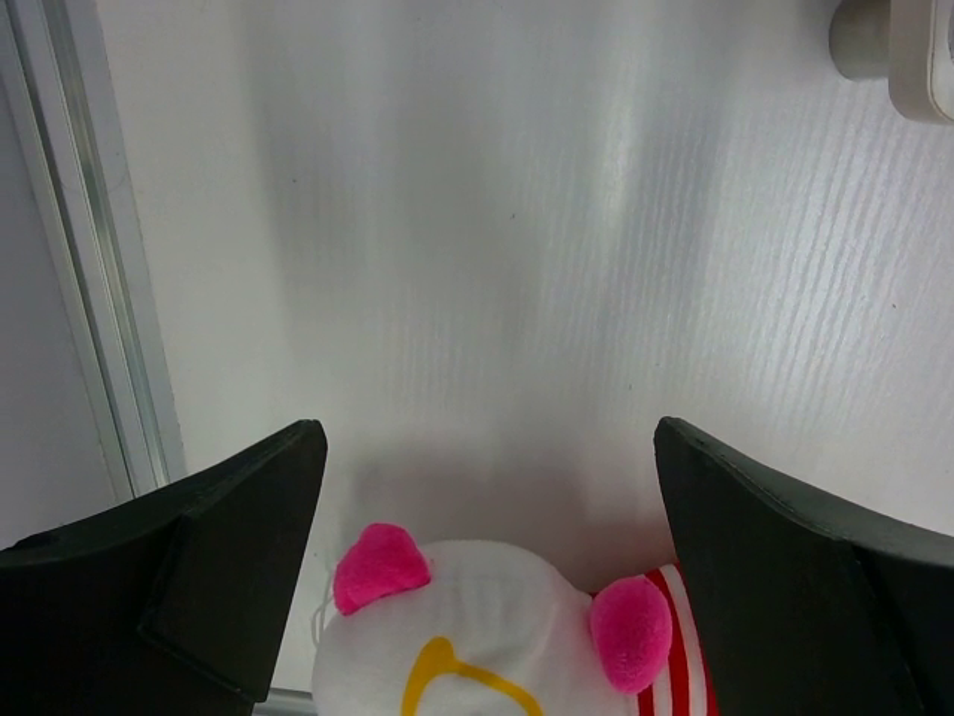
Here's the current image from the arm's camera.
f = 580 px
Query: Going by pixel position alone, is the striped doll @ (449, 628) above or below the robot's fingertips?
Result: below
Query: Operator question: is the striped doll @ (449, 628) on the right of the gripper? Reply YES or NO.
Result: NO
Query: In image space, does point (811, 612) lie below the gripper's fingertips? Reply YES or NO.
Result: YES
